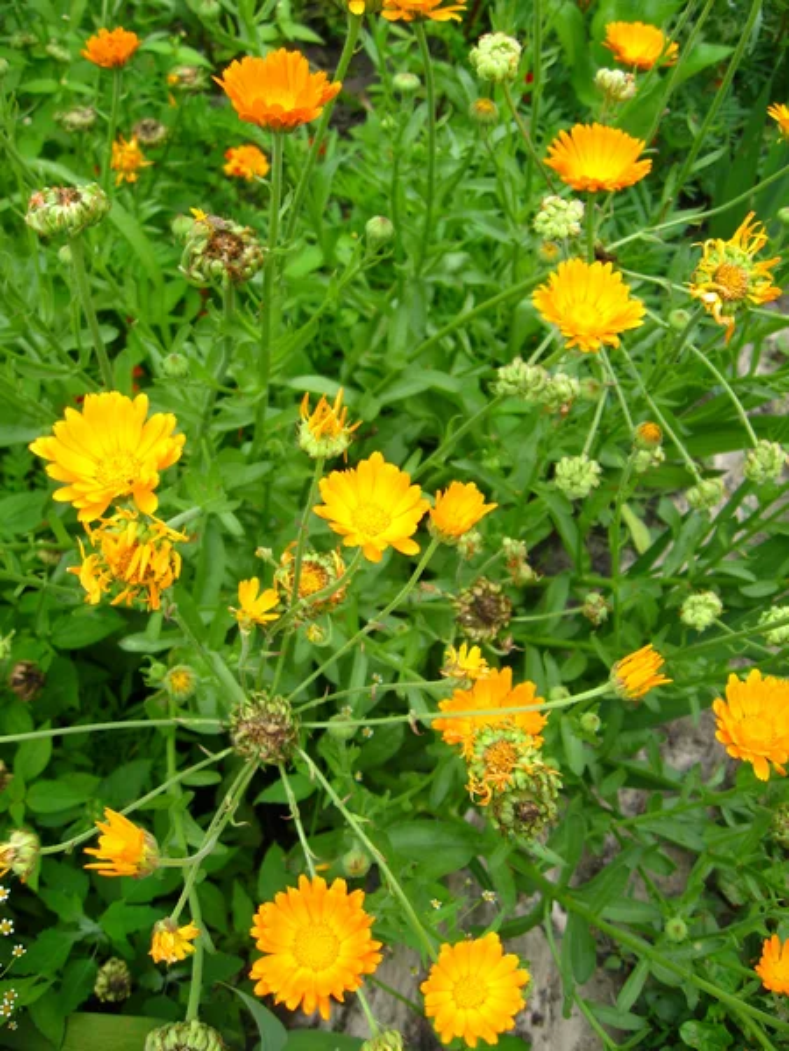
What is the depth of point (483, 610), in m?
0.499
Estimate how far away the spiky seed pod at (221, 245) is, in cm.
41.3
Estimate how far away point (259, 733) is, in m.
0.393
